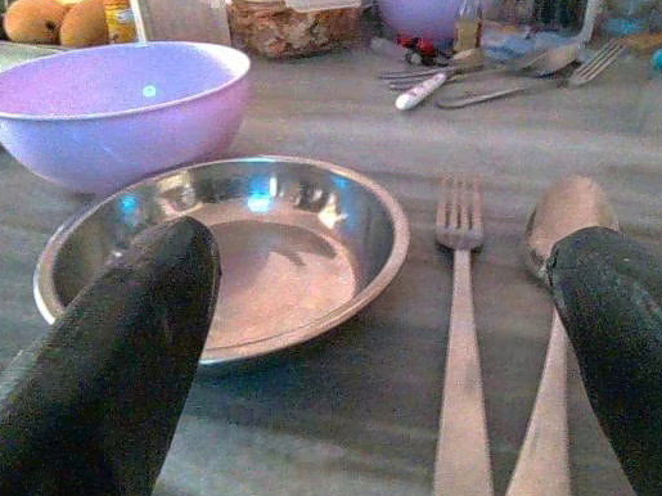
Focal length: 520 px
Operator: delta depth the point at (588, 12) vs the point at (220, 31), in inches? Round it.
Robot: 3 inches
Operator: What's the depth of the point at (295, 32) in this frame?
A) 12 inches
B) 21 inches
C) 64 inches
D) 36 inches
Robot: B
Operator: distance camera the point at (93, 201)
A) 12 inches
B) 18 inches
Robot: A
Operator: The point at (495, 379) is further than the point at (115, 393) by how much?
A) 5 inches
B) 3 inches
Robot: A
Operator: the camera and the point at (365, 41) less than 9.8 inches apart?
A) No
B) Yes
Robot: A
